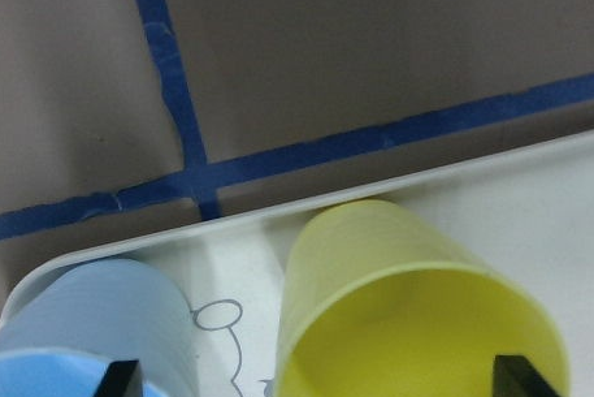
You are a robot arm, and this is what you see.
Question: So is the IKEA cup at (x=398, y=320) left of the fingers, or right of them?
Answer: Right, as far as I can tell.

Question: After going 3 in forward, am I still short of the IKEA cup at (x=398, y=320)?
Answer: Nope.

